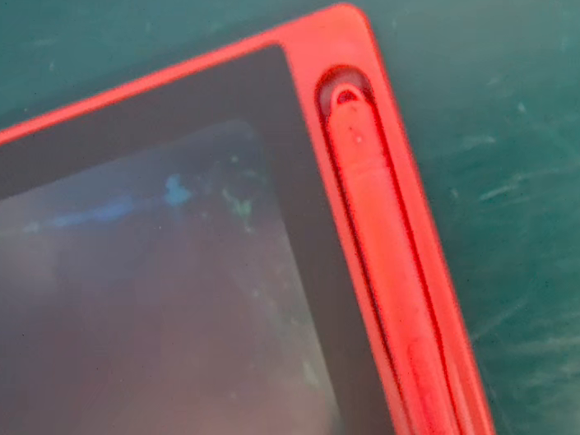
**Question:** Camera-wise, the surface at (x=347, y=25) or the surface at (x=51, y=253), which is closer?
**Answer:** the surface at (x=347, y=25)

**Question:** Could you tell me how far apart the surface at (x=347, y=25) and the surface at (x=344, y=339) really are?
**Answer:** 5.1 centimetres

**Question:** What's the distance to the surface at (x=553, y=173) from the camera position?
**Answer:** 8.6 centimetres

